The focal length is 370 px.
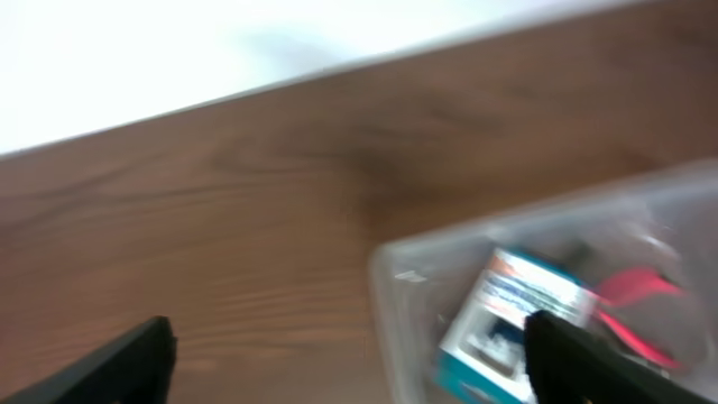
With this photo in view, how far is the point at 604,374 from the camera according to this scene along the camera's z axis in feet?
0.200

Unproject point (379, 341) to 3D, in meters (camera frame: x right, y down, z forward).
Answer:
(0.019, 0.143, 0.374)

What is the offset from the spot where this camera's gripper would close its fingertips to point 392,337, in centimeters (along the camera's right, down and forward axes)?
(3.3, 10.5, 27.9)

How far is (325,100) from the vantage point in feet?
1.620

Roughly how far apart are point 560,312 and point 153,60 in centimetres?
51.6

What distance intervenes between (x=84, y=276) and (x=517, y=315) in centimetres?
49.3

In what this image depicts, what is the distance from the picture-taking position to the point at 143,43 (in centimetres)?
41.0

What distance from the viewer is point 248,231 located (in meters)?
0.437

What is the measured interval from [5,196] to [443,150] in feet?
1.965

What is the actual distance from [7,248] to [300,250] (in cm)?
39.2

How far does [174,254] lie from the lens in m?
0.438

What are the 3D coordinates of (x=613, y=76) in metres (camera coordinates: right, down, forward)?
(0.318, -0.159, 0.456)

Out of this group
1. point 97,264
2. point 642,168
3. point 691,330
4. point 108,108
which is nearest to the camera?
point 691,330

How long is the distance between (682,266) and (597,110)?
19.7 cm

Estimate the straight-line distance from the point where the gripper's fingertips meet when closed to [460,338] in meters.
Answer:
0.266

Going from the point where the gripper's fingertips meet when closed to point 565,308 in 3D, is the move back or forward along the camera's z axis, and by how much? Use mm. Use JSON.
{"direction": "forward", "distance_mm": 227}

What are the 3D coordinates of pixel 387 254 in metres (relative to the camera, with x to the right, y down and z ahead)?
(0.029, 0.057, 0.406)

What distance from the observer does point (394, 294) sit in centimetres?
38.9

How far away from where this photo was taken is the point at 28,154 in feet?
1.714

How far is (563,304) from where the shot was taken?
0.324 m

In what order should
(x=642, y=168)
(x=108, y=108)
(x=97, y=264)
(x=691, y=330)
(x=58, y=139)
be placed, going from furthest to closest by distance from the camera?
1. (x=58, y=139)
2. (x=108, y=108)
3. (x=97, y=264)
4. (x=642, y=168)
5. (x=691, y=330)

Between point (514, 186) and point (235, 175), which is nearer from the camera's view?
point (514, 186)

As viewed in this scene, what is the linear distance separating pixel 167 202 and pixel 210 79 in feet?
0.562

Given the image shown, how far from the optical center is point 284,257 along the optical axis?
1.376 feet

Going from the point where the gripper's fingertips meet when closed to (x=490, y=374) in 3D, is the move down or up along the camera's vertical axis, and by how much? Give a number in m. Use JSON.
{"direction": "down", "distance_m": 0.113}

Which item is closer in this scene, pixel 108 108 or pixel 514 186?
pixel 514 186

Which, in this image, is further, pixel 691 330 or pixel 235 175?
pixel 235 175
